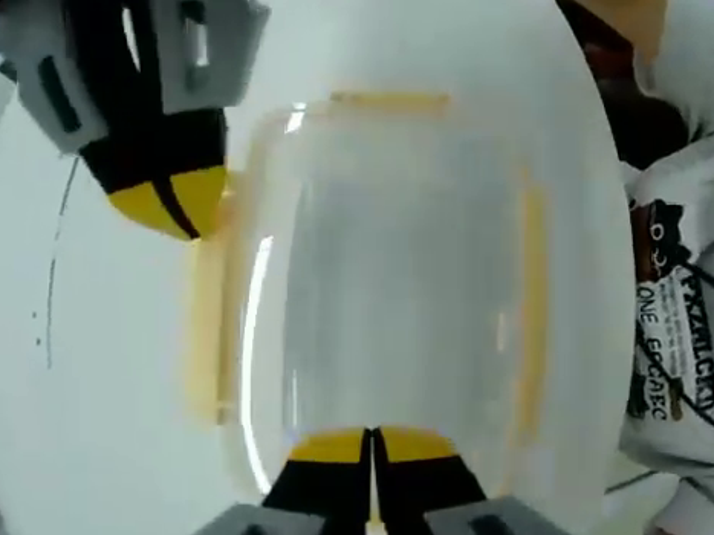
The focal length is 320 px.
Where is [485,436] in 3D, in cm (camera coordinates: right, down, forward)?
(8.9, 11.7, 19.0)

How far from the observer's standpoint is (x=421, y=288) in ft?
0.691

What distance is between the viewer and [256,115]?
0.244m

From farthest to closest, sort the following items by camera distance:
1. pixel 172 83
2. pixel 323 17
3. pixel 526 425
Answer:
1. pixel 323 17
2. pixel 526 425
3. pixel 172 83

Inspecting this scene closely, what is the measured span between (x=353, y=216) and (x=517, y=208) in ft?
0.392

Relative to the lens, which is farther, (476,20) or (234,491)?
(476,20)

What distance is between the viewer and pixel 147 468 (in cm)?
20.7

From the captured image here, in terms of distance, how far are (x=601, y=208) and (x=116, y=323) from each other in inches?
16.86

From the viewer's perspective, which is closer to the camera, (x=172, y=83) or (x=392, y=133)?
(x=172, y=83)

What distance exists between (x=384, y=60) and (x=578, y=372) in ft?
0.987

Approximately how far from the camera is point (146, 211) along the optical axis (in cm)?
10.7

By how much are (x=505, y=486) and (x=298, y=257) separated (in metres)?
0.230

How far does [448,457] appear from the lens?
0.081m

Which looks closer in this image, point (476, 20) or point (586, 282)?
point (586, 282)

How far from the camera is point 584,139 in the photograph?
0.216 meters

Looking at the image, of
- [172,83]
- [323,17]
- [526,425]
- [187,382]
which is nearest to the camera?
[172,83]

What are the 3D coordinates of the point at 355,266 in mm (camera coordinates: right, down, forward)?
(-1, -1, 217)

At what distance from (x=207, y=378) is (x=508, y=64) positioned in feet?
1.218

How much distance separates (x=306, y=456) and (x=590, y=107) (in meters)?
0.346

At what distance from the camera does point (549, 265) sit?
204mm

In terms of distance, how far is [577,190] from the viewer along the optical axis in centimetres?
21.0

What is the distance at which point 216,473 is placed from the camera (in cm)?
20.2

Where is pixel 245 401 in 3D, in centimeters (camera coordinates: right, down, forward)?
(-8.1, 9.6, 20.9)
